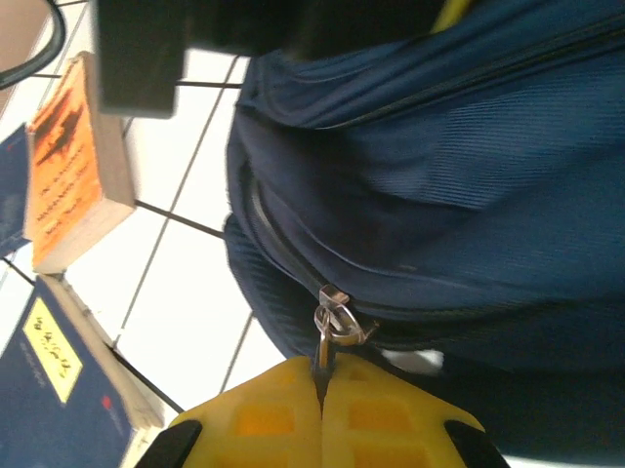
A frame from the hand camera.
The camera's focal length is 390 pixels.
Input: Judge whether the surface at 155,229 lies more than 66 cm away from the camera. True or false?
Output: False
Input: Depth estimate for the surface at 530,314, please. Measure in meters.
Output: 0.092 m
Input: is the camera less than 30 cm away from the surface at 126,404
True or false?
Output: True
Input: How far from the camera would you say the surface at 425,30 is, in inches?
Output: 3.5 in
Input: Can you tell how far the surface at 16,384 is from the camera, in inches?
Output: 11.5 in
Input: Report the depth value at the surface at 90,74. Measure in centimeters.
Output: 33.0 cm
